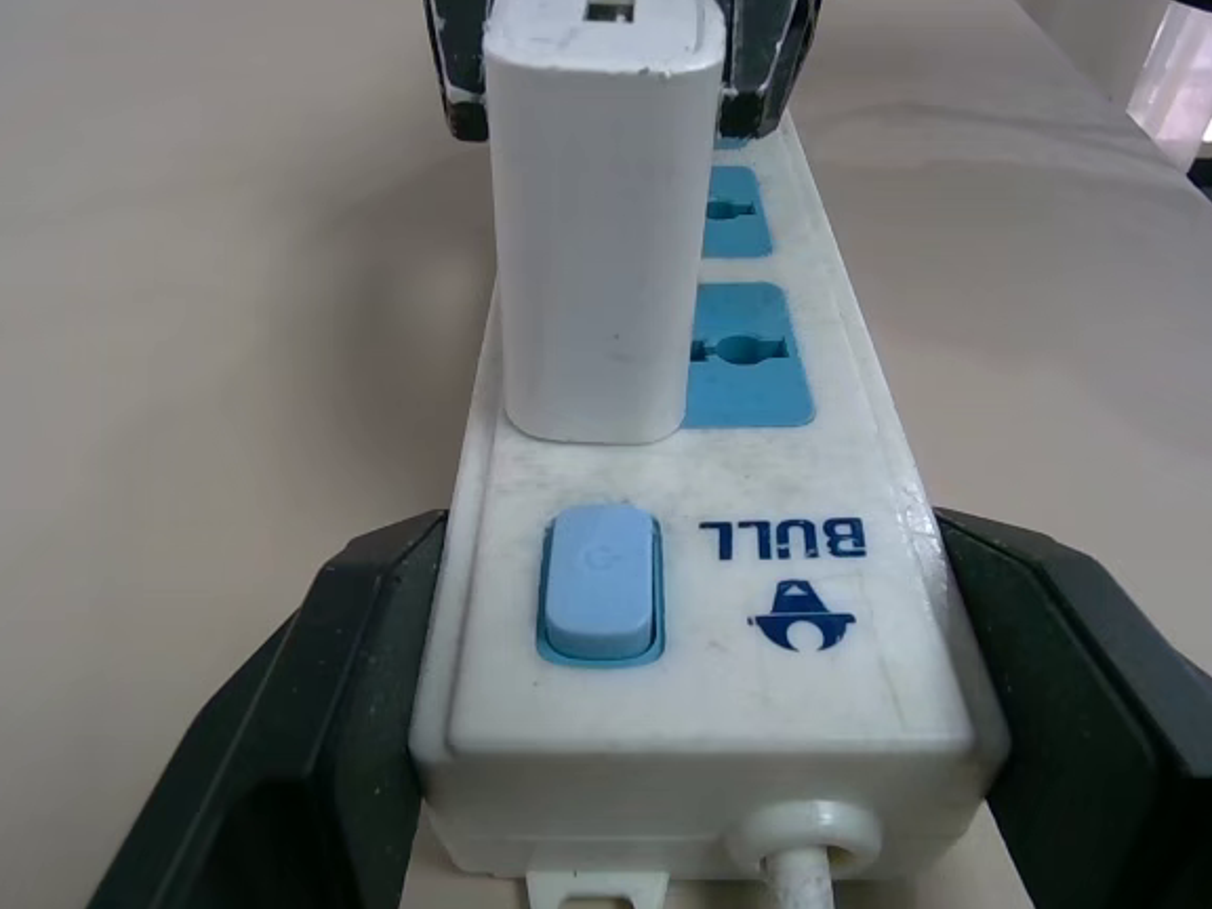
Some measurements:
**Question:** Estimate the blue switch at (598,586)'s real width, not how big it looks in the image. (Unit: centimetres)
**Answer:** approximately 1.3 cm

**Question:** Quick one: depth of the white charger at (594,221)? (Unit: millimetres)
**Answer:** approximately 83 mm

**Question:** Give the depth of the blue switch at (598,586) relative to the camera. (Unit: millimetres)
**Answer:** approximately 85 mm

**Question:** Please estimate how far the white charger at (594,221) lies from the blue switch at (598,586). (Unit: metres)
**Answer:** approximately 0.037 m

